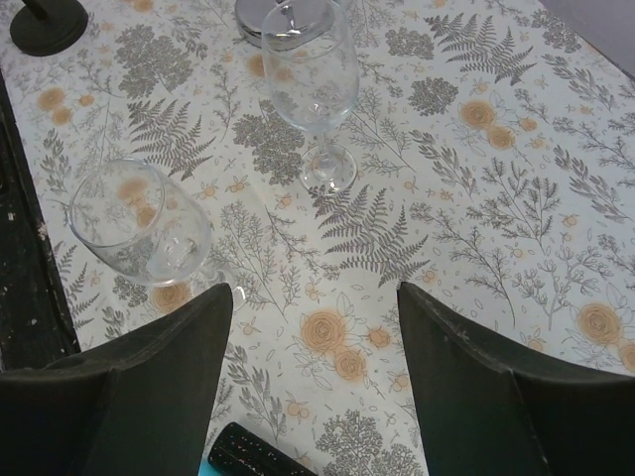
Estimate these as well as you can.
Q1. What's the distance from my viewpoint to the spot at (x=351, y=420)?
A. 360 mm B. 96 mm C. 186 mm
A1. A. 360 mm

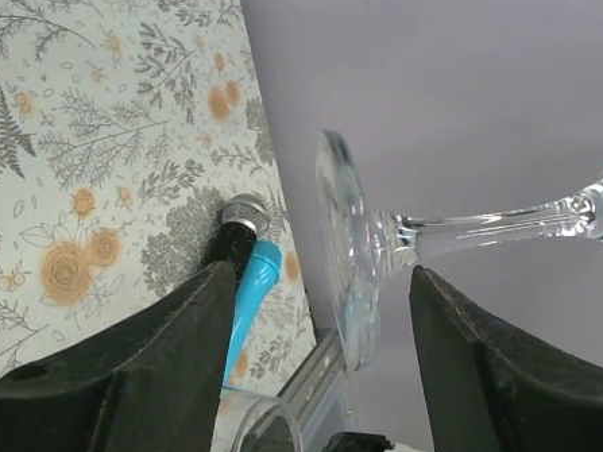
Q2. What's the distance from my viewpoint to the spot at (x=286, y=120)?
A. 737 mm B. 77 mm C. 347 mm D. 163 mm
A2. A. 737 mm

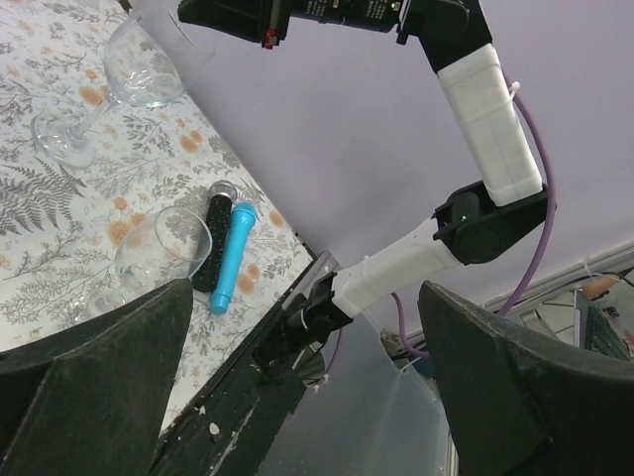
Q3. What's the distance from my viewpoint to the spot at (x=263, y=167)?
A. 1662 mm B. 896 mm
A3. B. 896 mm

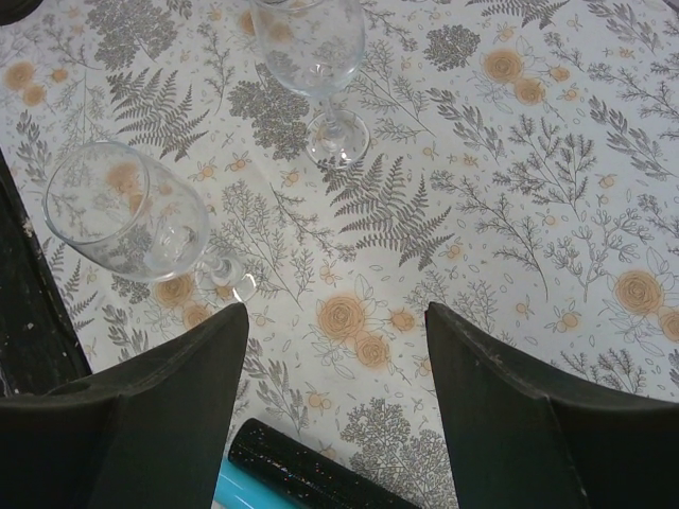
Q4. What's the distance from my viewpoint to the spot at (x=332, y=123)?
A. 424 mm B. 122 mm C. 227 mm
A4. A. 424 mm

